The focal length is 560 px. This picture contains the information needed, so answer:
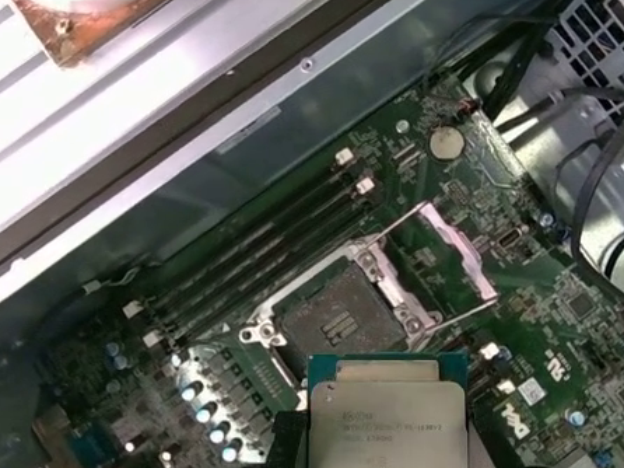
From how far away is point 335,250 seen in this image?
1.067 ft

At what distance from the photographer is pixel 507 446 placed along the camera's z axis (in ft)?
0.418

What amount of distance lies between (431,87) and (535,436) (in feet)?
0.694

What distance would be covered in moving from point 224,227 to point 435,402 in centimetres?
20.6

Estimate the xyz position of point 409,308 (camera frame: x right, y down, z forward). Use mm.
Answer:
(55, 42, 313)

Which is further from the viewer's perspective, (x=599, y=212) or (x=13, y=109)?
(x=13, y=109)

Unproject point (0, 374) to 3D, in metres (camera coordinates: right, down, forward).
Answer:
(-0.145, 0.065, 0.271)

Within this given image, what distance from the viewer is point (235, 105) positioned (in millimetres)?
183

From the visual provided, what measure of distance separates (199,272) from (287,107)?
0.139m

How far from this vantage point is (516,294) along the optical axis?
1.040 ft

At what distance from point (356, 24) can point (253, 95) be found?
41 millimetres

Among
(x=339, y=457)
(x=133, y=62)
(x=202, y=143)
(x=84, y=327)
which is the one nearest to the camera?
(x=339, y=457)

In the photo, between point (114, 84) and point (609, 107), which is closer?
point (609, 107)

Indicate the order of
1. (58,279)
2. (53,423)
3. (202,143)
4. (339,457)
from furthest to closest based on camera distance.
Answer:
(53,423), (58,279), (202,143), (339,457)

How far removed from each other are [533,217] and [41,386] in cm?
29.9

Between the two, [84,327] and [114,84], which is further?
[114,84]

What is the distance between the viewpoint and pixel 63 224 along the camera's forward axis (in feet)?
0.612

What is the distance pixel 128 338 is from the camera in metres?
0.336

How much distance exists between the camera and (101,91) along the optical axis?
0.367 meters

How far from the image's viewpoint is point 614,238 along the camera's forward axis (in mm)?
326

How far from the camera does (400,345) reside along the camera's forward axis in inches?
12.51

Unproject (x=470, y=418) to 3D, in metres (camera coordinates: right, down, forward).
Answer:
(0.042, 0.049, 0.147)

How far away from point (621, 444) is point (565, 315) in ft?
0.262
